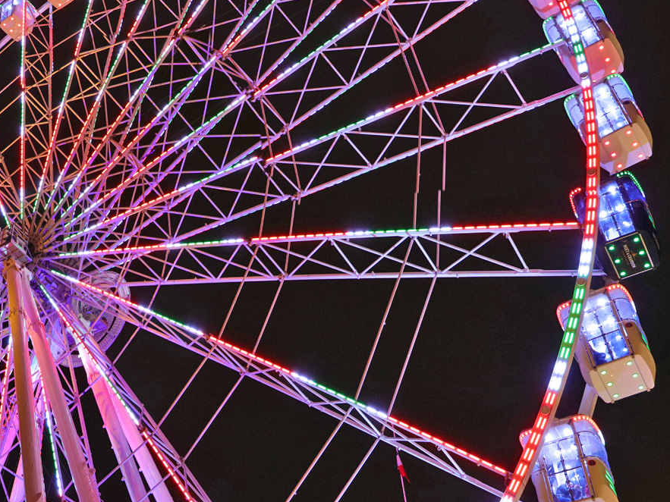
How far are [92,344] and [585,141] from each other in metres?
7.45

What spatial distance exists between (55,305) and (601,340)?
769 centimetres

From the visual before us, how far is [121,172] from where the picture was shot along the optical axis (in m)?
16.8

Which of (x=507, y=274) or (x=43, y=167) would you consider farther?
(x=43, y=167)

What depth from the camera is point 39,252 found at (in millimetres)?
15541

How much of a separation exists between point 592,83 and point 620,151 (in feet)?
3.40

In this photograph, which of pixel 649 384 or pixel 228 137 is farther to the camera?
pixel 228 137

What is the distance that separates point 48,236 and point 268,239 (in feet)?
11.2

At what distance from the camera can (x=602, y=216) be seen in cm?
1417

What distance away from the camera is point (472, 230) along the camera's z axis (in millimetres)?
14207

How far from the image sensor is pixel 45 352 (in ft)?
45.8

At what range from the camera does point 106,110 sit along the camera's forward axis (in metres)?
17.5

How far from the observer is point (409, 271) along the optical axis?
1572 cm

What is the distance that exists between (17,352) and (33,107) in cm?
571

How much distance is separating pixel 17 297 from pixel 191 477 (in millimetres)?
3665

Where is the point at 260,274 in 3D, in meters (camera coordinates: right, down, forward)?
(-1.11, 0.34, 15.51)

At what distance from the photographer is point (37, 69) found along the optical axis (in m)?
18.9

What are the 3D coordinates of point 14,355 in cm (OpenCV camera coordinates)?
(-423, 138, 1350)

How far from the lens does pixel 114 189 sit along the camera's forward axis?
53.3 ft

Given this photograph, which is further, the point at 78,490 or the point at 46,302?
the point at 46,302

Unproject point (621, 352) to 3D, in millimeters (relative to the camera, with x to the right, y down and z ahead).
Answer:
(3566, 1263, 13500)
